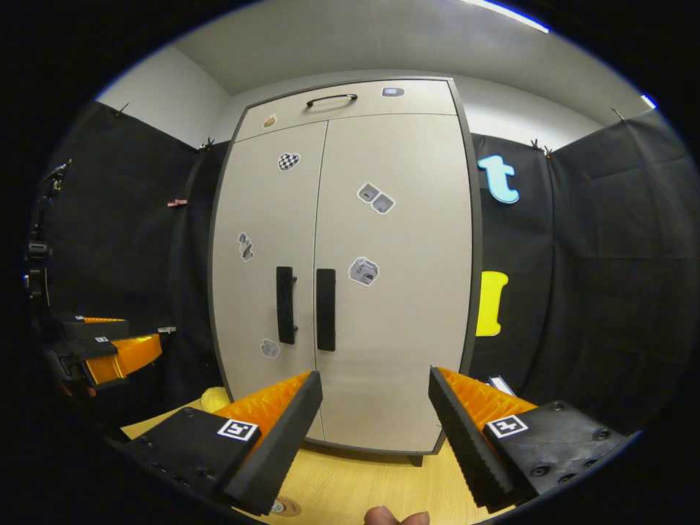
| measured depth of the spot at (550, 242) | 826 millimetres |
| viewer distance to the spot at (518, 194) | 866 millimetres |
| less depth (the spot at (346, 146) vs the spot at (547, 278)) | The spot at (346, 146) |
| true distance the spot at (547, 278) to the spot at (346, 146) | 1097 millimetres |
